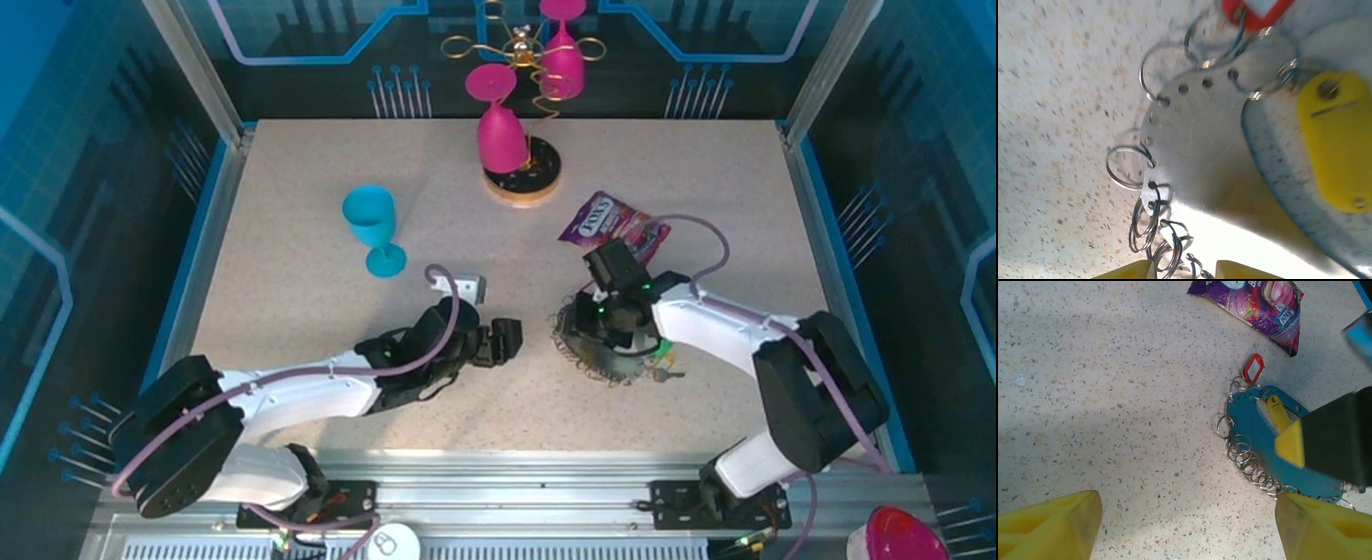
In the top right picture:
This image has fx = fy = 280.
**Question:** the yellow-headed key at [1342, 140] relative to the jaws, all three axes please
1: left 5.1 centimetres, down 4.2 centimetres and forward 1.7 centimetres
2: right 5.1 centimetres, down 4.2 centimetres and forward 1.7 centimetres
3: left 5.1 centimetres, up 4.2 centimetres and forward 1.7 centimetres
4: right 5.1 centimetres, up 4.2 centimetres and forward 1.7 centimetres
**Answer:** 4: right 5.1 centimetres, up 4.2 centimetres and forward 1.7 centimetres

